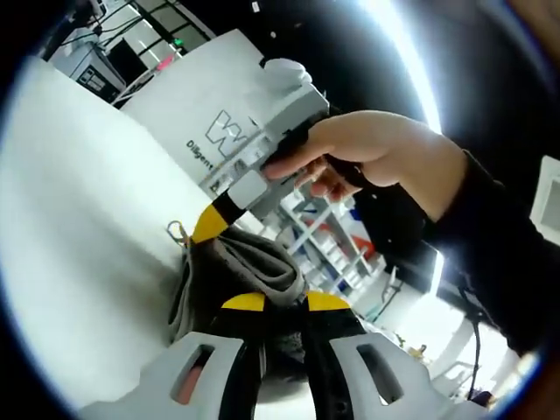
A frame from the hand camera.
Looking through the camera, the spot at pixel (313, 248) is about 388 cm away.
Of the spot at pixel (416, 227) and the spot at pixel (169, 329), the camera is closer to the spot at pixel (169, 329).
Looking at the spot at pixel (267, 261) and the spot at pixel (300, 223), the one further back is the spot at pixel (300, 223).
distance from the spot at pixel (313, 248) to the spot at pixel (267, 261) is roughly 389 cm
